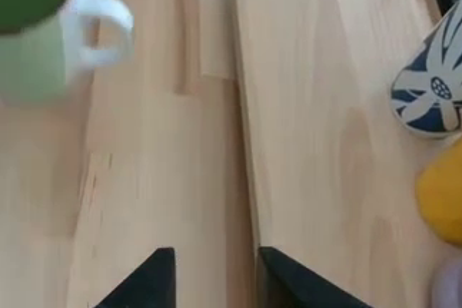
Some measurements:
Looking through the wrist camera, on which side of the gripper would you find the handle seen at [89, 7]: right or left?
Answer:
left
Which way does the handle travel if it's shoved inward, toward the photo's middle, left or right?
Answer:
right
